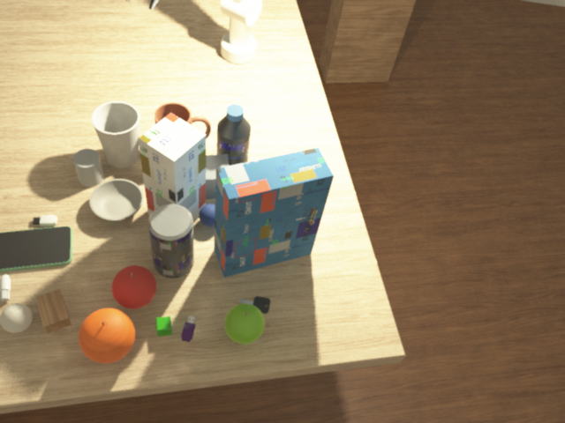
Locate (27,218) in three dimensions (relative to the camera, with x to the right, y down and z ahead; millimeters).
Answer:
(-431, 11, 940)

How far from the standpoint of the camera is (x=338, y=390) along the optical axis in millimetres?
1712

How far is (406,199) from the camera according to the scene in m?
2.201

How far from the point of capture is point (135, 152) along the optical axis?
1.012 m

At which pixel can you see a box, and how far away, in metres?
[174, 165], 0.806 metres

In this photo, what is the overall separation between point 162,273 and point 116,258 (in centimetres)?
8.8

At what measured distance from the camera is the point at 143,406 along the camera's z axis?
5.310 feet

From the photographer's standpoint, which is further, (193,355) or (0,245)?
(0,245)

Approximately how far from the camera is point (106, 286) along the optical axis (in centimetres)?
88.2

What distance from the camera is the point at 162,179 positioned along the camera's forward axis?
0.855 metres

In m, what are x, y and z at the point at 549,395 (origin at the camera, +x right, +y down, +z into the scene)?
(0.858, 0.591, 1.783)

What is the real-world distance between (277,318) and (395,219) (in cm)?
133.4

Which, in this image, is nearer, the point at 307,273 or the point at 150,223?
the point at 150,223

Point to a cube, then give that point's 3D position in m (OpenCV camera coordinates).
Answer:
[163, 326], at (-0.178, 0.172, 0.830)

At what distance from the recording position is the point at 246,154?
3.355 ft

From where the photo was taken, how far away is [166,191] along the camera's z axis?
2.869 feet

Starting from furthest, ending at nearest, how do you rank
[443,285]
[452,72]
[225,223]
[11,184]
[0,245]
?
[452,72] > [443,285] > [11,184] > [0,245] > [225,223]

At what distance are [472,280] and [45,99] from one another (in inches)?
60.85

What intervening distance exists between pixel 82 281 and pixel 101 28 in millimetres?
653
